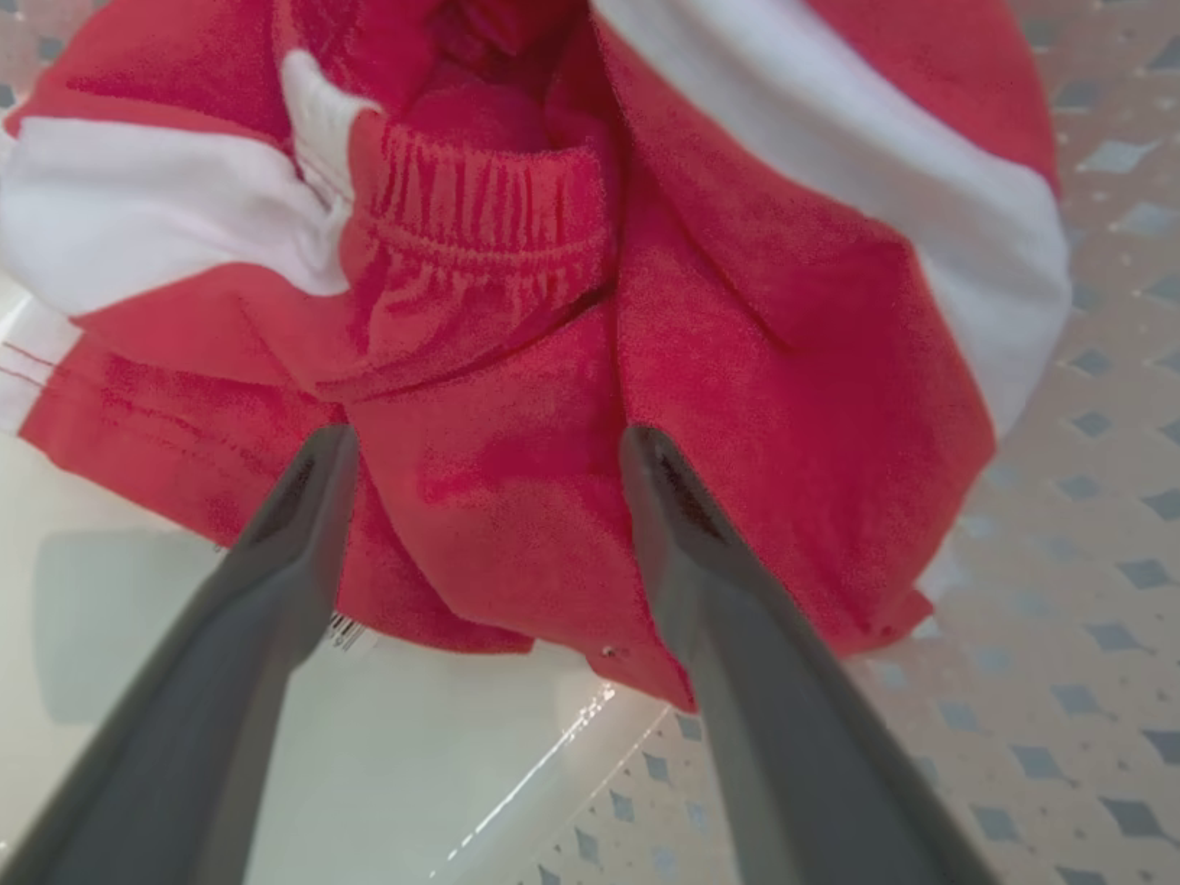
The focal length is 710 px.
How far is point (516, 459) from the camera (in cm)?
12.5
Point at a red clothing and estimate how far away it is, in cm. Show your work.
Position in the image: (516, 331)
Endpoints: (35, 302), (1070, 302)
Size in pixels = 1070 - 35 = 1035 px
Actual size ≈ 17.1 cm
Depth = focal length * actual size / size in pixels = 710 * 17.1 / 1035 = 11.7 cm
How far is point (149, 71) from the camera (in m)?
0.125
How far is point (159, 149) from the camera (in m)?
0.126
